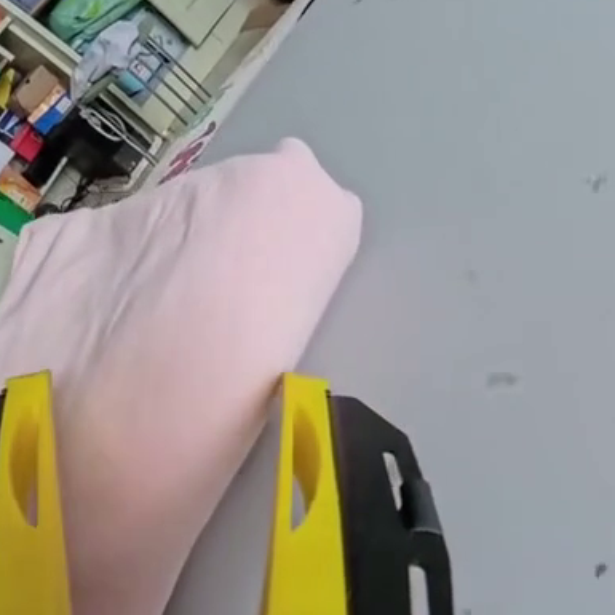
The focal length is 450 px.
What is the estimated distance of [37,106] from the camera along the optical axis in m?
1.645

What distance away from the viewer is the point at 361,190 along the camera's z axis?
224 mm

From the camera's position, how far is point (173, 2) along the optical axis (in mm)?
1850

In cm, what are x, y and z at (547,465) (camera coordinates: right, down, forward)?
(7.0, 4.0, 11.7)

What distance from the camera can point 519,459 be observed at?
12.2 cm

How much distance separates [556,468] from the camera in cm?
11.5

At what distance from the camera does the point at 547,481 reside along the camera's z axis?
113 mm

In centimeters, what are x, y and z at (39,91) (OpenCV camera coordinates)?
(-109.4, -100.6, 163.2)

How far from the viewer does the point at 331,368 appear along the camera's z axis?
174mm

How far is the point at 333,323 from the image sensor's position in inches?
7.36

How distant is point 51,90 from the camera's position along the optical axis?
1.658m
